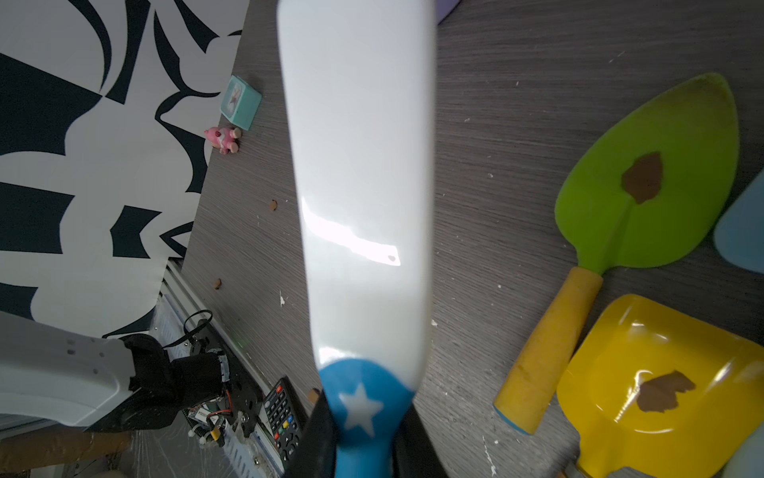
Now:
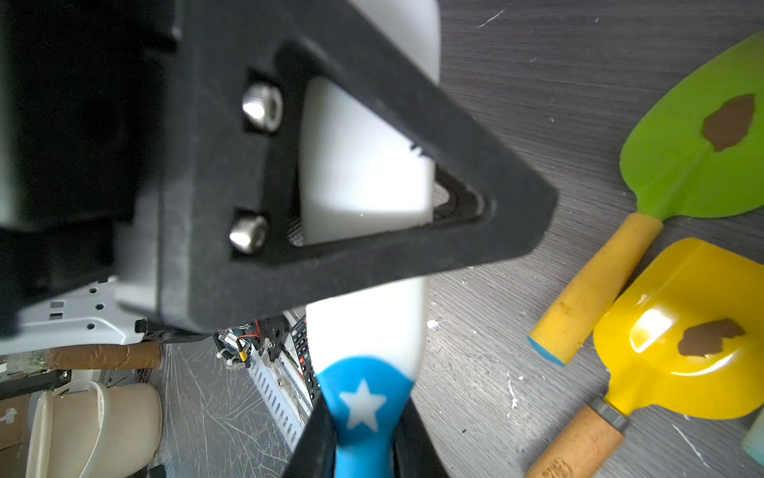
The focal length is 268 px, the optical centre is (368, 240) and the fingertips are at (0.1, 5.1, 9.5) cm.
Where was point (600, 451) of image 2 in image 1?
out of view
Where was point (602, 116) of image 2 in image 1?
[534, 172]
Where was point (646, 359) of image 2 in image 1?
[610, 416]
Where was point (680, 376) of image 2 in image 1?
[645, 434]
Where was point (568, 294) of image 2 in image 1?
[525, 357]
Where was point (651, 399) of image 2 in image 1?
[622, 461]
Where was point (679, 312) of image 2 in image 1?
[632, 366]
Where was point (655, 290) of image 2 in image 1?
[606, 345]
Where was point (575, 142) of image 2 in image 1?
[514, 196]
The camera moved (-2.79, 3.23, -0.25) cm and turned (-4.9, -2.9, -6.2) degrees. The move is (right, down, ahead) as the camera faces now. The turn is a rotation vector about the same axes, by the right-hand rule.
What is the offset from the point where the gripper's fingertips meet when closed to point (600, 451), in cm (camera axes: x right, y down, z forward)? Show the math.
Match in image 1: out of view, so can't triangulate
Depth ≈ 16.0 cm
Right of the camera ≈ 14.0 cm
Down from the camera ≈ 11.7 cm
From the fingertips = (right, down, depth) - fingertips = (14.0, 11.7, 16.0) - (0.1, 5.1, 9.5) = (13.9, 6.6, 6.5) cm
Between the fingers? no
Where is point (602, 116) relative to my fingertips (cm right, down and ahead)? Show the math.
Match in image 1: (534, 172)
Lens distortion: small, but non-square pixels can throw off triangulation
Depth ≈ 19.0 cm
Right of the camera ≈ 16.7 cm
Down from the camera ≈ -8.2 cm
From the fingertips = (right, down, depth) - fingertips = (16.7, -8.2, 19.0) - (0.1, 5.1, 9.5) = (16.6, -13.3, 9.5) cm
Between the fingers? no
